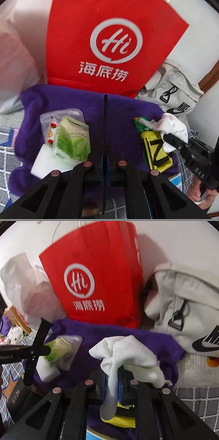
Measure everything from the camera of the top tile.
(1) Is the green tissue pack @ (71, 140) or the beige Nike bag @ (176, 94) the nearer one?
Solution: The green tissue pack.
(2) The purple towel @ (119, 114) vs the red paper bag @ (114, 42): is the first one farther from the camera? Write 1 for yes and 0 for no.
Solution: 1
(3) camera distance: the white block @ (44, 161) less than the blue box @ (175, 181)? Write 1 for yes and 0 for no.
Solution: 1
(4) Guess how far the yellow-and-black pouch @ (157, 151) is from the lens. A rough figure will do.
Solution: Approximately 0.21 m.
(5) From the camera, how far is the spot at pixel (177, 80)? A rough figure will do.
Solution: Approximately 0.25 m.
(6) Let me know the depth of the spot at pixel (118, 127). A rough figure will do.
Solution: Approximately 0.24 m.
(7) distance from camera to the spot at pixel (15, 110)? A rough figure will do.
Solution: Approximately 0.16 m.
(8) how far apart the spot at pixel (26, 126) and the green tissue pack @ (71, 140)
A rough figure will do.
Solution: Approximately 0.08 m.
